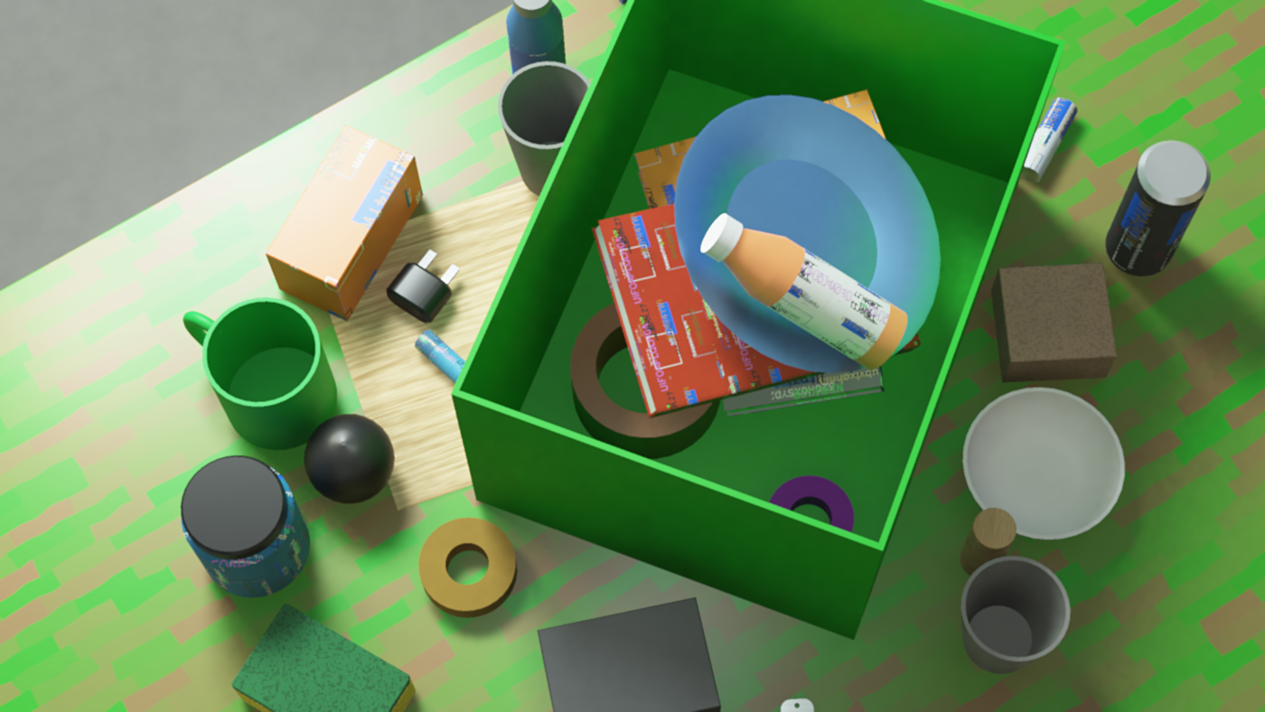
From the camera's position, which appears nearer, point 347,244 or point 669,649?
point 669,649

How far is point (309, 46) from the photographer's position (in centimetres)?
273.5

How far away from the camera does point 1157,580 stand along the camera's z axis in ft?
5.31

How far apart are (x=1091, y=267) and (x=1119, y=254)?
38mm

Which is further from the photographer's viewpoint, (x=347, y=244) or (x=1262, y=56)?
(x=1262, y=56)

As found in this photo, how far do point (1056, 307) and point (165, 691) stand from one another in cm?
71.9

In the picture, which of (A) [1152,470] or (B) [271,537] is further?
(A) [1152,470]

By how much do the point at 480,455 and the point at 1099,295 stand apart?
1.603 ft

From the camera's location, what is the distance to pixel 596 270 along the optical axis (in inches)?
67.58

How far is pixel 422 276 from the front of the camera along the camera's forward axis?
169.1cm

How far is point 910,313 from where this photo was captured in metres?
1.56

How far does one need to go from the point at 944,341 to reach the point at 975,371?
3.3 centimetres

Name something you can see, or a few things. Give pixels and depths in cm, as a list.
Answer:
- bowl (1044,462): 165.2 cm
- jar (245,526): 153.5 cm

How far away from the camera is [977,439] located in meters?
1.64

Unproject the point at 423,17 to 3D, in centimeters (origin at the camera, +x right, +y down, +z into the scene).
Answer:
(-26.2, -42.4, 275.0)

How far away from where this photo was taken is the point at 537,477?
5.051ft

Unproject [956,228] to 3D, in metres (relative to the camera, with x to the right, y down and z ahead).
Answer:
(0.255, -0.101, 1.727)

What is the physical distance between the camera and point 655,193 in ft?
5.33
